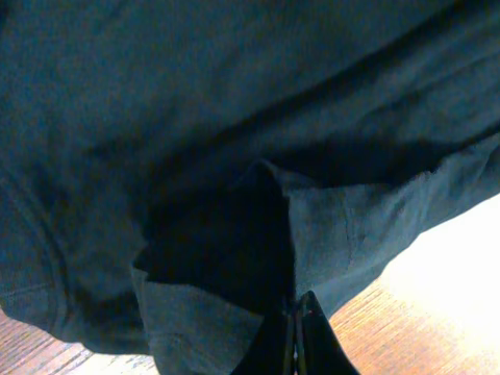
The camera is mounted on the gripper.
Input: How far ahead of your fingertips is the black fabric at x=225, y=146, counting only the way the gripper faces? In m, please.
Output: 0.084
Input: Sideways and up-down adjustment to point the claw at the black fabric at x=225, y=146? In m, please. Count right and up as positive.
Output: -0.034, +0.019
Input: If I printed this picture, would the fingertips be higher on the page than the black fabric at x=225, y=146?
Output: no
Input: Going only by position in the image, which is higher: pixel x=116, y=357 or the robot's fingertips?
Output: the robot's fingertips
